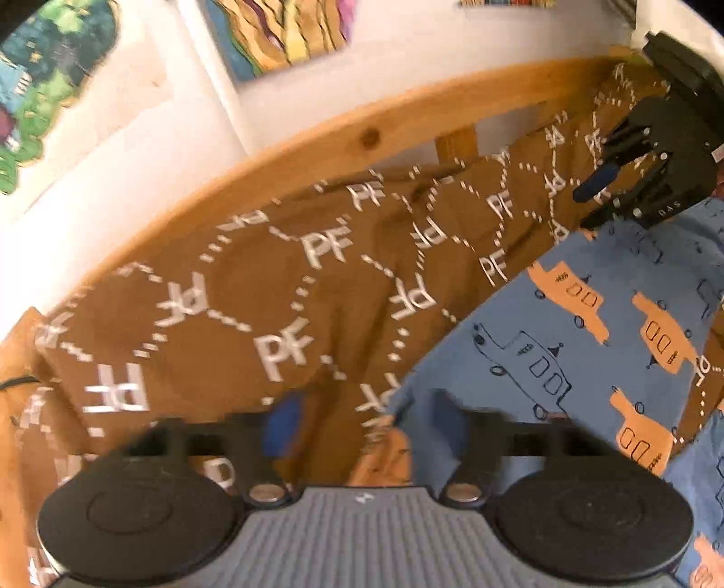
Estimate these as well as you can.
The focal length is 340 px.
Q1. I'm trying to tell which is farther from the camera, the point at <376, 396> or the point at <162, 188>.
A1. point at <162, 188>

Q2. What distance is the point at <464, 120> from the camera at? Answer in cm.
A2. 32.1

Q3. Compare the depth of the point at <289, 296> and the point at <509, 146>. Which is farther?
A3. point at <509, 146>

Q4. Please estimate how far the point at <464, 120> lies from the point at <573, 162>. Answer in cm.
A4. 14.1

Q5. distance from camera to the point at <454, 211>? Answer in cm.
A5. 28.1

Q6. I'd like the distance from the camera to the point at <573, 162>. Answer in cm.
A6. 31.4

